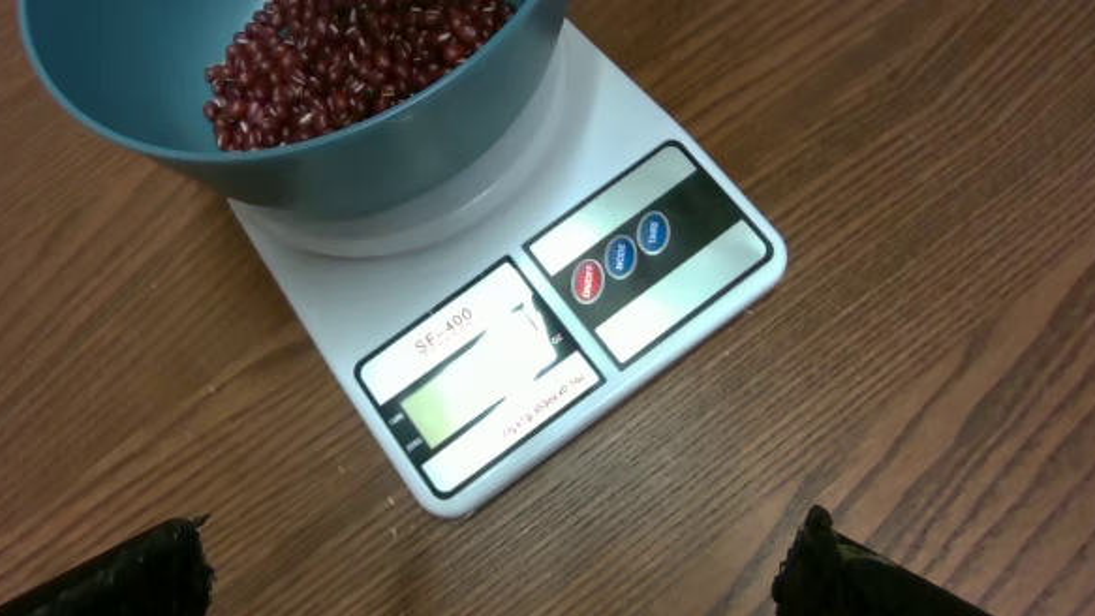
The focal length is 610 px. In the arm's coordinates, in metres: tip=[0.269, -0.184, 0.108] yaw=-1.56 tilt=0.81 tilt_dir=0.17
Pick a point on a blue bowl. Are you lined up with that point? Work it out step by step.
Blue bowl: pixel (121, 53)
Where the gripper would land, going straight down: (557, 557)
Offset right in the image ≈ -0.133 m
Offset up in the image ≈ 0.153 m
Image right, in the arm's axes = (cos(yaw), sin(yaw)) = (cos(-1.56), sin(-1.56)) = (0.011, -1.000)
Image up, in the arm's axes = (-sin(yaw), cos(yaw)) = (1.000, 0.011)
Move = offset right × image right + offset up × image up = -0.133 × (0.011, -1.000) + 0.153 × (1.000, 0.011) = (0.152, 0.135) m
Target = tip + move = (0.269, -0.184) + (0.152, 0.135) = (0.421, -0.049) m
Distance to move = √(0.152² + 0.135²) = 0.203 m
Lined up (within 0.02 m)? 0.203 ≥ 0.02, so no
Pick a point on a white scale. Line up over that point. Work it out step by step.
White scale: pixel (500, 301)
Where the gripper would land, going straight down: (557, 557)
Offset right in the image ≈ -0.016 m
Offset up in the image ≈ 0.082 m
Image right, in the arm's axes = (cos(yaw), sin(yaw)) = (cos(-1.56), sin(-1.56)) = (0.011, -1.000)
Image up, in the arm's axes = (-sin(yaw), cos(yaw)) = (1.000, 0.011)
Move = offset right × image right + offset up × image up = -0.016 × (0.011, -1.000) + 0.082 × (1.000, 0.011) = (0.082, 0.017) m
Target = tip + move = (0.269, -0.184) + (0.082, 0.017) = (0.351, -0.167) m
Distance to move = √(0.082² + 0.017²) = 0.084 m
Lined up before the move (within 0.02 m)? 0.084 ≥ 0.02, so no
